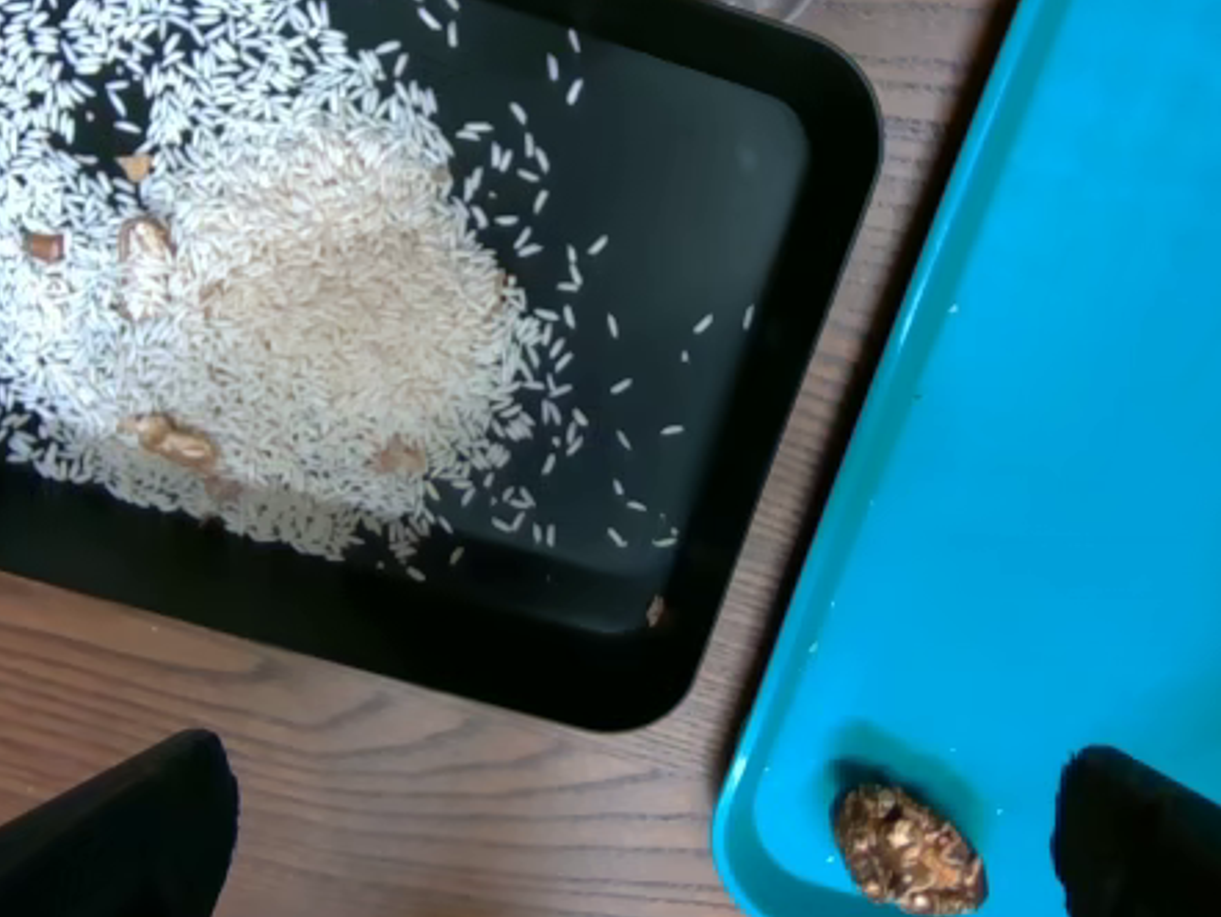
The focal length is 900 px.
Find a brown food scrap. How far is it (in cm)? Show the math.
Pixel: (912, 863)
Edge pixels: (837, 812), (980, 907)
Size in pixels = √((980 - 837)² + (907 - 812)²) = 172 px
Physical size ≈ 5.7 cm
Distance = focal length × physical size / size in pixels = 900 × 5.7 / 172 = 29.8 cm
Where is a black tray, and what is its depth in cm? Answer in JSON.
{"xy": [711, 145], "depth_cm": 23.9}
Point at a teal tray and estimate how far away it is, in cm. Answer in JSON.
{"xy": [1172, 556], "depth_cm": 27.5}
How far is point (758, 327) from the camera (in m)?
0.25
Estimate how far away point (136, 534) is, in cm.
26.6
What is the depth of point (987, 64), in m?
0.24
